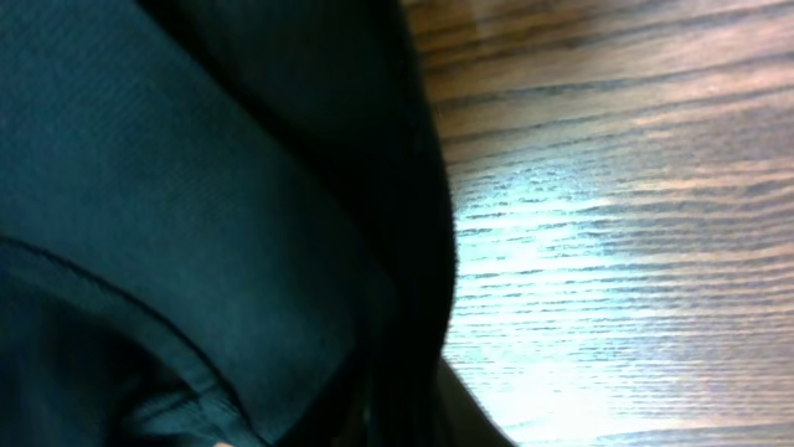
> Would the dark fabric seen at (227, 258) remain out ahead of the end effector after it moves 70 mm forward?
no
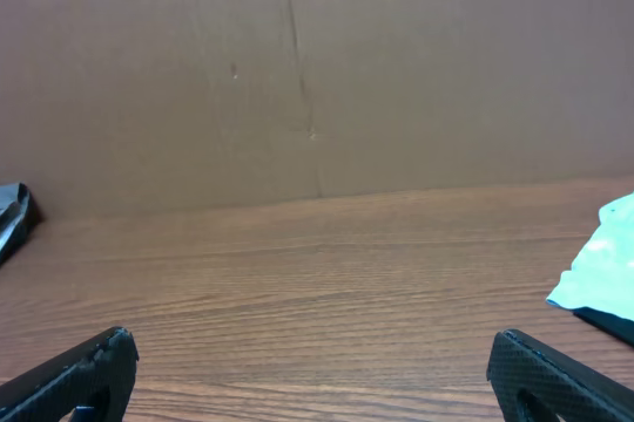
> Would the dark fabric seen at (619, 327) remain out ahead of the end effector after it moves 370 mm forward?
no
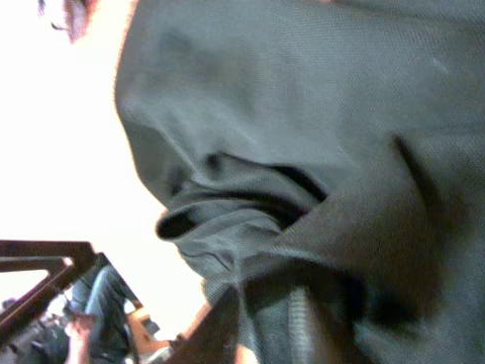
> Would the dark fabric seen at (359, 131) remain out ahead of the end effector after it moves 80 mm forward?
no
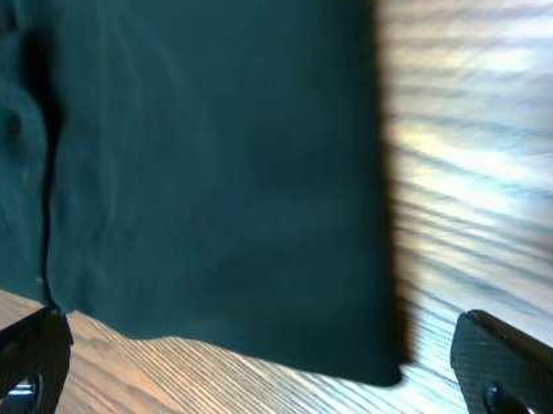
> Would the black cloth seen at (126, 84) remain out ahead of the end effector after it moves 70 mm forward?
yes
